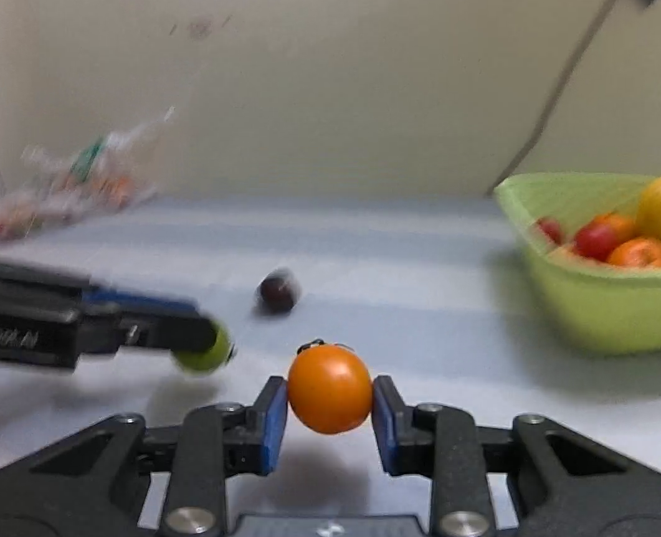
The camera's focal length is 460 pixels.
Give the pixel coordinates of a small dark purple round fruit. 280,291
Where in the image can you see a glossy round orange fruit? 329,389
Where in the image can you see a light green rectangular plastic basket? 650,308
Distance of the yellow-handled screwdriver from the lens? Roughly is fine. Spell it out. Can't see any yellow-handled screwdriver
